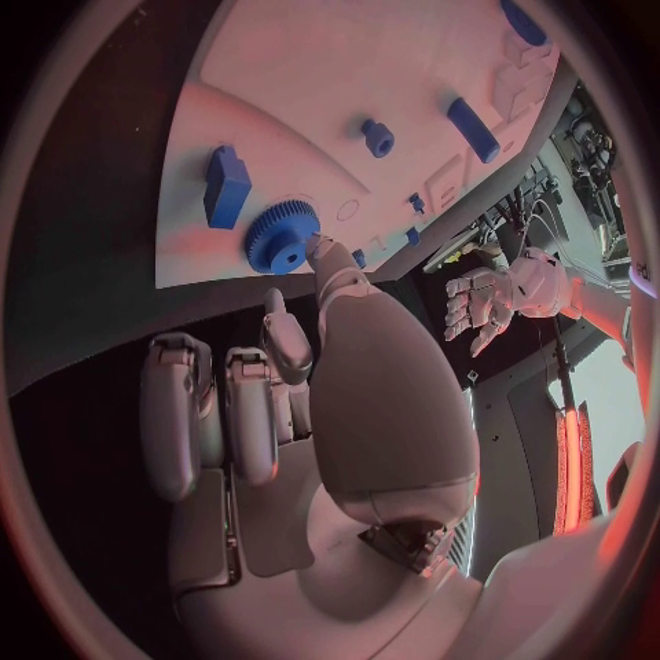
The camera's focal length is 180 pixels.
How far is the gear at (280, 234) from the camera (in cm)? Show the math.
Actual span ≈ 5.3 cm
Endpoints: (262, 272), (297, 201)
Span in pixels = sqrt((297 - 262)^2 + (272 - 201)^2) = 79 px
Depth = focal length * actual span / span in pixels = 180 * 5.3 / 79 = 12.1 cm
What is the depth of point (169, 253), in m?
0.090
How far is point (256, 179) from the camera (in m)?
0.086
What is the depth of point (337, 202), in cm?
14.3
